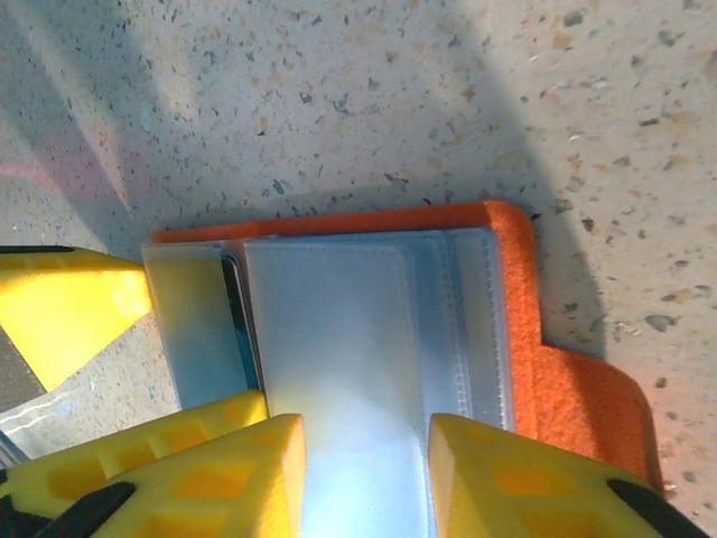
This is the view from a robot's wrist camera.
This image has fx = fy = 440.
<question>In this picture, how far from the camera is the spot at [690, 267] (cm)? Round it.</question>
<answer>roughly 7 cm</answer>
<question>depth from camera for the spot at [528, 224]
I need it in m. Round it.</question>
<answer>roughly 0.09 m</answer>
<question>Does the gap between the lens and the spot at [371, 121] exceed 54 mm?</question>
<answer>yes</answer>
